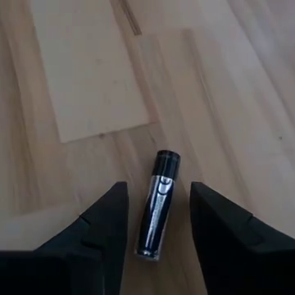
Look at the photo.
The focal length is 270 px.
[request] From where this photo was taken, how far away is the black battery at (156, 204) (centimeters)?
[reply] 10.5 centimeters
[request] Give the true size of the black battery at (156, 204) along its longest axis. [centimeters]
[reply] 4.3 centimeters
